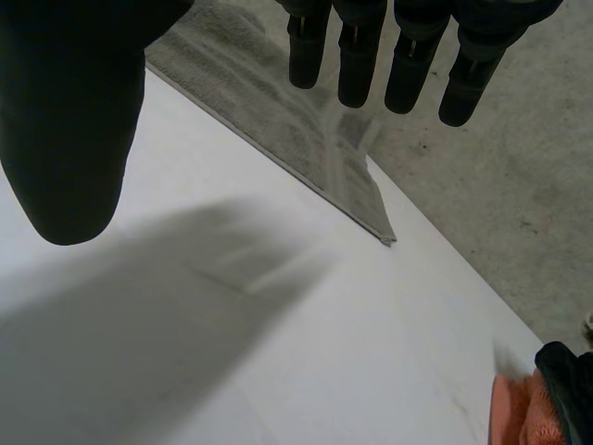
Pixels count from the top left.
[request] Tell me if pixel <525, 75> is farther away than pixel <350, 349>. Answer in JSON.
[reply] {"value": true}
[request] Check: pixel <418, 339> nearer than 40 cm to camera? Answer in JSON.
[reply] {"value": true}
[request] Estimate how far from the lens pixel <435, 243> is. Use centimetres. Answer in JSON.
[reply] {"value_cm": 56.7}
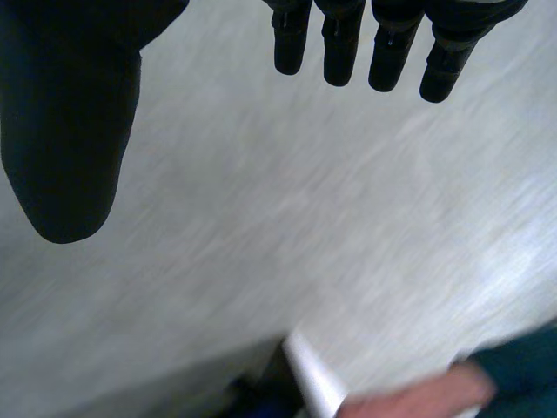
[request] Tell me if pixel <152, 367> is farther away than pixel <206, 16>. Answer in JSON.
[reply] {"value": true}
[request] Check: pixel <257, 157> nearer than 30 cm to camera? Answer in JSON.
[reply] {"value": false}
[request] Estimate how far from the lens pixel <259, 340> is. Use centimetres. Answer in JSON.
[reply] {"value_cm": 109.6}
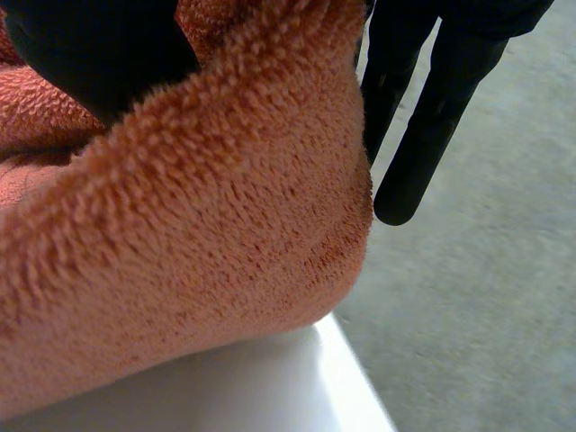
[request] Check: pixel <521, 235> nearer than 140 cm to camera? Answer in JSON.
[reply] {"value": true}
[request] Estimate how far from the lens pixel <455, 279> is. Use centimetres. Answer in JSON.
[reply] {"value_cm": 60.1}
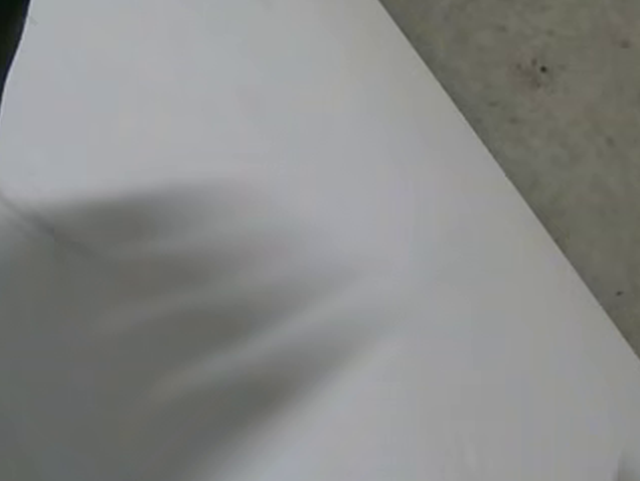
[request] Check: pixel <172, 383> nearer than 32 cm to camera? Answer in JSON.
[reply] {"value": true}
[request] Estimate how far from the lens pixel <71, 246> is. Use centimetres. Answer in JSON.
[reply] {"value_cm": 22.8}
